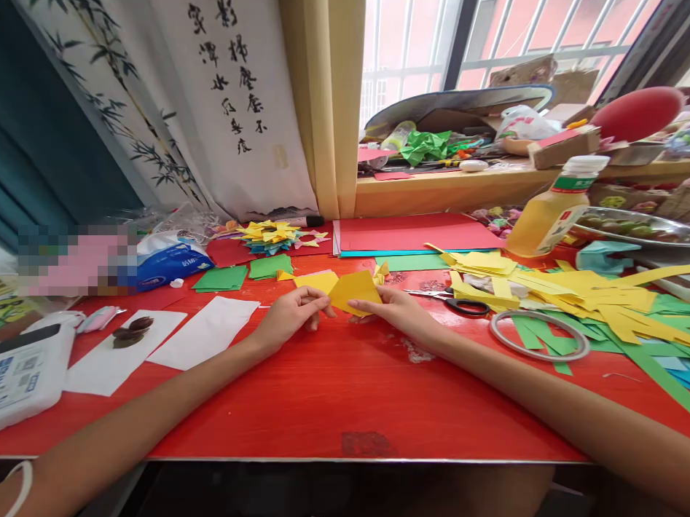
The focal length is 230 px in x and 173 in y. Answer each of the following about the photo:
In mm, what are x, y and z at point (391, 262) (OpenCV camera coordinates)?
(87, 10, 447)

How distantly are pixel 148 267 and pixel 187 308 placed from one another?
0.13 m

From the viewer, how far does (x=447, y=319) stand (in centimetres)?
31.8

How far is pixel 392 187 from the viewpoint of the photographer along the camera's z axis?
0.55 m

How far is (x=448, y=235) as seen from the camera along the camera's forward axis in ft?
1.69

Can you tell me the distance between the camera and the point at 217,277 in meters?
0.42

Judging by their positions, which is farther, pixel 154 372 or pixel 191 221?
pixel 191 221

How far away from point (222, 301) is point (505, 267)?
45.9 cm

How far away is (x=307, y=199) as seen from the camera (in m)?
0.55

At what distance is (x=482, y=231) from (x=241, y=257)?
52.0cm

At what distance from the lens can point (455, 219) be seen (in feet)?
1.96

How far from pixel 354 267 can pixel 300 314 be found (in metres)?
0.20

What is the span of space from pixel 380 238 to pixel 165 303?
1.436 feet

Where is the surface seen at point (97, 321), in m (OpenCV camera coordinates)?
(-0.371, 0.124, 0.310)

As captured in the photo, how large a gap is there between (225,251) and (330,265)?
24.4 centimetres

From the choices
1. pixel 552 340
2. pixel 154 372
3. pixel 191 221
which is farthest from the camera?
pixel 191 221

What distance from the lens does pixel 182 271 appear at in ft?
1.32

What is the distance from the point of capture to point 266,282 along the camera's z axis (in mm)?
399

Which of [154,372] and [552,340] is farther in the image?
[552,340]

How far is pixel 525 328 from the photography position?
0.30 metres

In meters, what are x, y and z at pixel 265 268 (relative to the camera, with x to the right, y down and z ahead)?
(-0.158, 0.026, 0.441)

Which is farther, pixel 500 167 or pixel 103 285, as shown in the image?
pixel 500 167

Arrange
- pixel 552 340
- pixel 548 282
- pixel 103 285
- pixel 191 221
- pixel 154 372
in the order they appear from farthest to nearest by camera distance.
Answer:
pixel 191 221, pixel 103 285, pixel 548 282, pixel 552 340, pixel 154 372
